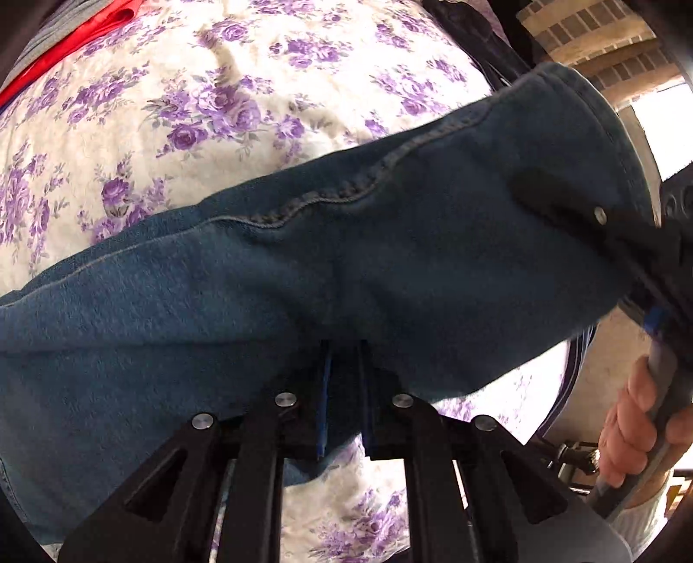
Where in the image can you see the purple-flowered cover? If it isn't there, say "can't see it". [195, 100]
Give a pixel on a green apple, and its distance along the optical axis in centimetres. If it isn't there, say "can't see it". can't see it
